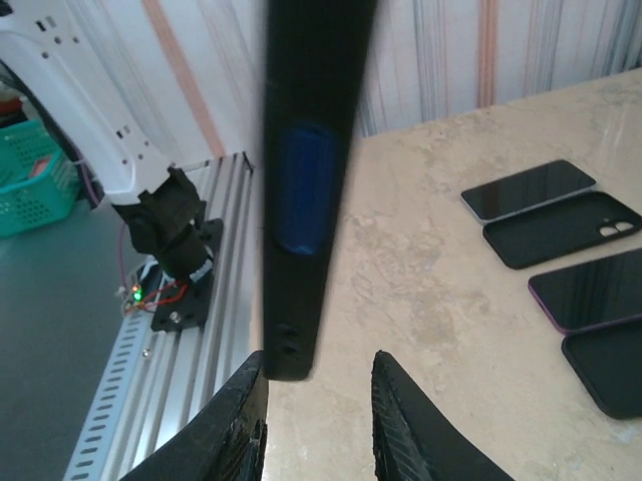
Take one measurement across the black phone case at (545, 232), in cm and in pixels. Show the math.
Physical size ≈ 15.2 cm
Endpoints: (494, 249), (628, 207)
Size in the image = √((628 − 494)² + (249 − 207)²) = 140 px
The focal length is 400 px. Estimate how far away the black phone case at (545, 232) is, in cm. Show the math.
Depth = focal length × physical size ÷ size in the image = 400 × 15.2 ÷ 140 = 43.4 cm
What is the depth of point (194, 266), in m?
0.509
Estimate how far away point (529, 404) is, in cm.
31.8
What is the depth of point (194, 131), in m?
0.754
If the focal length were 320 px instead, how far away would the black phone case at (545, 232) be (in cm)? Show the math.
Depth = focal length × physical size ÷ size in the image = 320 × 15.2 ÷ 140 = 34.7 cm
